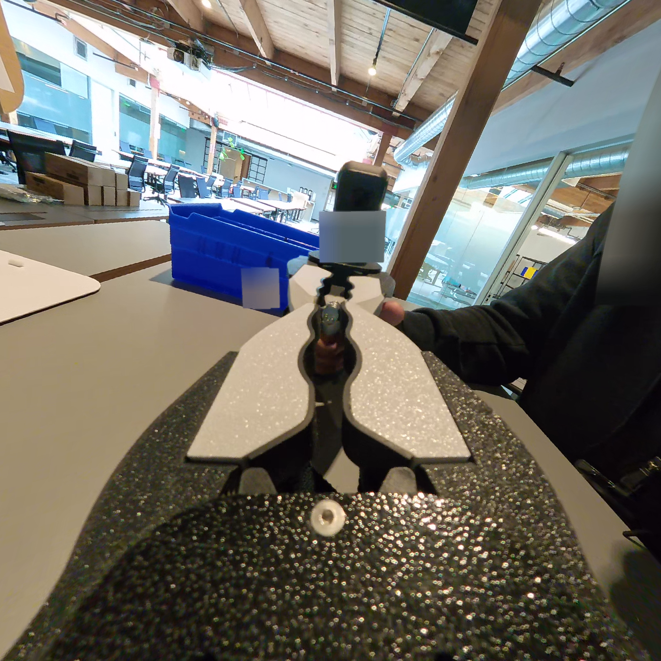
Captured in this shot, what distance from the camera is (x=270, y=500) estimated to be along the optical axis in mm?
52

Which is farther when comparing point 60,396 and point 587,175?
point 587,175

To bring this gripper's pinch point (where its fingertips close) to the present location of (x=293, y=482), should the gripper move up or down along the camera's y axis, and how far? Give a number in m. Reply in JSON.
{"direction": "down", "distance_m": 0.110}

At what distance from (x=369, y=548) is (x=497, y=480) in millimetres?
33

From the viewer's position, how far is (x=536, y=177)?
9.704ft

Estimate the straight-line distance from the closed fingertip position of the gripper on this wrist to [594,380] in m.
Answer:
0.34

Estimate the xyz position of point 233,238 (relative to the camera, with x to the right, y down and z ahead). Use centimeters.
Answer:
(-13.2, -12.5, 37.7)

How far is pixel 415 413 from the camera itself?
0.246 ft

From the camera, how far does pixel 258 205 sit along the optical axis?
16.270ft

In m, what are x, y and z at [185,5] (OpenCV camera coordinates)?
(-2.129, -4.777, 4.078)

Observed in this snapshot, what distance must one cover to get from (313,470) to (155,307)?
0.26 meters

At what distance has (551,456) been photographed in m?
0.31

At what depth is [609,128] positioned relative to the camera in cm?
211.7

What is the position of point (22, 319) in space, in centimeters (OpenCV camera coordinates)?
(-26.6, -1.0, 24.0)

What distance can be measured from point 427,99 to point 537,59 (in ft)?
11.67

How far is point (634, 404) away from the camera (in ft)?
0.86

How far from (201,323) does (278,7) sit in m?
5.60

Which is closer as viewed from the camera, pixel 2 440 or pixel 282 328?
pixel 282 328

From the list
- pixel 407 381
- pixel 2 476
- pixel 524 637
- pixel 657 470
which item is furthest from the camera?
pixel 657 470

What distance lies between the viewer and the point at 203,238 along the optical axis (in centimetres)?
37.7

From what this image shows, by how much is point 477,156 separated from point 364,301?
5.29 meters

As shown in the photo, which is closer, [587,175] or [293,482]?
[293,482]

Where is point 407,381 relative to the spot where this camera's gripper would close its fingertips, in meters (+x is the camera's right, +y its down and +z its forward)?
(0.024, 0.025, -0.059)

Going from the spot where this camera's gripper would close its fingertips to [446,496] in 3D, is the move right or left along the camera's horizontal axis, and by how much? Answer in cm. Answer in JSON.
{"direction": "right", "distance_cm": 2.4}

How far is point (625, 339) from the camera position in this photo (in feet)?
0.92

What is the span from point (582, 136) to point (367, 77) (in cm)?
398.0

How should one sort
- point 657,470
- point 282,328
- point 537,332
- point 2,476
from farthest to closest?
point 537,332 > point 657,470 > point 2,476 > point 282,328
